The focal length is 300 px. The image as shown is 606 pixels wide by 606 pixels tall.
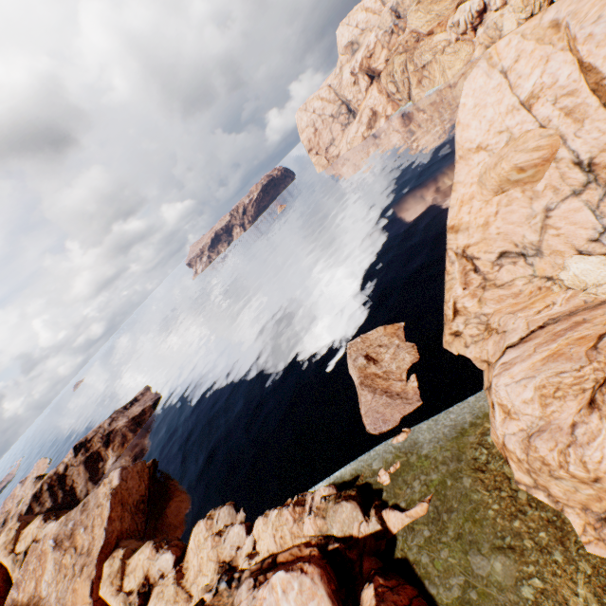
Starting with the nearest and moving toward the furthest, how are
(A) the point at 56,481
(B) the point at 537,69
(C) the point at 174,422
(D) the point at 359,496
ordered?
(B) the point at 537,69 → (D) the point at 359,496 → (C) the point at 174,422 → (A) the point at 56,481

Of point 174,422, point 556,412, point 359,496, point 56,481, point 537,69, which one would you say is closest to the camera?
point 556,412

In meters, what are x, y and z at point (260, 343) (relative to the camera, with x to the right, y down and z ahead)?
(-9.09, 8.66, 64.56)

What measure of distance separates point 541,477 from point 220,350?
71.5 metres

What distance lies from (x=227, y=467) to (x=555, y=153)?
164 ft

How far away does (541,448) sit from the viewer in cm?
1603

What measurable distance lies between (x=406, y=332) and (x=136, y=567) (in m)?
43.4

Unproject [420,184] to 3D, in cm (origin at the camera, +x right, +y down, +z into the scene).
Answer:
(2433, -2455, 6281)

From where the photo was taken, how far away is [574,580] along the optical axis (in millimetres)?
13841

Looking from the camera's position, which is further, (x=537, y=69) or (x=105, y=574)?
(x=105, y=574)

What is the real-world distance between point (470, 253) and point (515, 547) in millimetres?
23522

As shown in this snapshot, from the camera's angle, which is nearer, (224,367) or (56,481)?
(224,367)

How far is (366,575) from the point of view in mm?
19299

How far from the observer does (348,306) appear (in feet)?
165

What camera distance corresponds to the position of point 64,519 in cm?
5119

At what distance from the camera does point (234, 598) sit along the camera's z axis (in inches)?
807

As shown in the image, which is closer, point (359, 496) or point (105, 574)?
point (359, 496)

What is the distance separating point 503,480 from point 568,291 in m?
13.8

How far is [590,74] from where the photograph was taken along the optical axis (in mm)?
16605

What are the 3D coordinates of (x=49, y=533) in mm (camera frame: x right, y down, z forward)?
(-42877, 39004, 51379)

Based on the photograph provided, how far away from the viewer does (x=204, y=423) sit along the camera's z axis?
57869 mm

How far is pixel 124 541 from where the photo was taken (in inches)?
1692

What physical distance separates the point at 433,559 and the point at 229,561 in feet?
68.9
